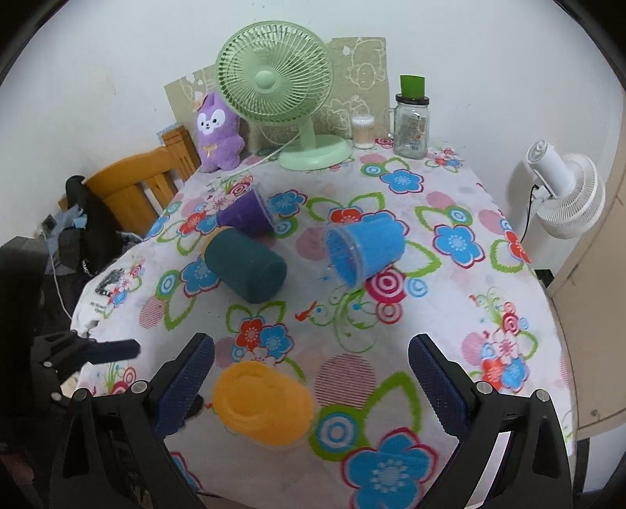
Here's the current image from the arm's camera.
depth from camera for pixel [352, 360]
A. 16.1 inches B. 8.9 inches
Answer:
B
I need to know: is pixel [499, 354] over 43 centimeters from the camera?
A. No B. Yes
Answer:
A
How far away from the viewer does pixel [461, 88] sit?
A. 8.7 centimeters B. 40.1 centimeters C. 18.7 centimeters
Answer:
B
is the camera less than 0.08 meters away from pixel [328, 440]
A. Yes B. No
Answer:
B
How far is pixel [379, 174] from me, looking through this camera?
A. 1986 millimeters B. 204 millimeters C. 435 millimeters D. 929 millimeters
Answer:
C
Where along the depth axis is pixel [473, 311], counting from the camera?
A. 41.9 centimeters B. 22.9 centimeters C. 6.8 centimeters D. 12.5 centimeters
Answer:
B
